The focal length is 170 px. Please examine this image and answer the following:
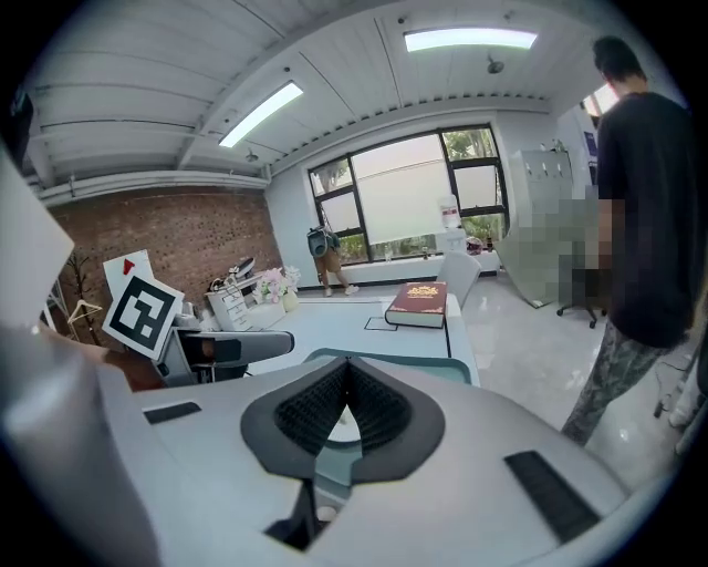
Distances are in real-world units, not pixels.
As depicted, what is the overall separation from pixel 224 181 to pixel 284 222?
4.971 ft

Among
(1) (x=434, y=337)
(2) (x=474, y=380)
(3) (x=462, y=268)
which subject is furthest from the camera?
(3) (x=462, y=268)

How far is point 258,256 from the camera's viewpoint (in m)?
3.29

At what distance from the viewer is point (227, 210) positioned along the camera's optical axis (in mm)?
2635

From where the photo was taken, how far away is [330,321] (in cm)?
56.1

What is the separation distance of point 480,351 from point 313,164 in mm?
3942

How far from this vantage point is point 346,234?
3.35 m

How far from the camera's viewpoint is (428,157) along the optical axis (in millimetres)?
2349

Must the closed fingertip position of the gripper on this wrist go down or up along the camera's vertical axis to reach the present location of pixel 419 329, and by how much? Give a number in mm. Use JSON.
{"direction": "down", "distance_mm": 84}

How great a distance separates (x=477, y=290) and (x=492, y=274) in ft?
2.04

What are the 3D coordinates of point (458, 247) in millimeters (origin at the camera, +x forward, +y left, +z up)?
(2089, -1496, 426)

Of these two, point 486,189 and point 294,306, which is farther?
point 486,189

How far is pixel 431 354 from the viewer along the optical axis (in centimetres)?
32.2

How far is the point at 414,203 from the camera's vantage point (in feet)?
8.84

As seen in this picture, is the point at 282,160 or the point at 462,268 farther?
the point at 282,160

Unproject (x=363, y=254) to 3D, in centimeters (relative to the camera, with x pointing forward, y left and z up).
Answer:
(335.1, -23.6, 48.3)

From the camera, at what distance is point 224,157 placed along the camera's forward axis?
7.010 ft

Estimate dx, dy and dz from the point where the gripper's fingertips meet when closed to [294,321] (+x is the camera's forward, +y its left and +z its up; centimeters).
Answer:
(50.6, 21.2, -11.6)

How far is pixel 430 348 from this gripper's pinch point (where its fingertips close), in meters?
0.32

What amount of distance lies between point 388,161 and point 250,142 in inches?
94.48

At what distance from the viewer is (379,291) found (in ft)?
9.17

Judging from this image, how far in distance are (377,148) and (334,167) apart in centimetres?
92.3

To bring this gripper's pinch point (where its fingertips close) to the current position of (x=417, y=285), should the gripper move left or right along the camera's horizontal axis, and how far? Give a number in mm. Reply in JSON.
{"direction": "right", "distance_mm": 246}

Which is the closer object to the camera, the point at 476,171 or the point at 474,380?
the point at 474,380

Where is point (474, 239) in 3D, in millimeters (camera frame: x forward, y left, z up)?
(2325, -1985, 620)

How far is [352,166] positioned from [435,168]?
1.51 metres

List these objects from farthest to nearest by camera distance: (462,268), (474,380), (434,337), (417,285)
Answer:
(462,268), (417,285), (434,337), (474,380)
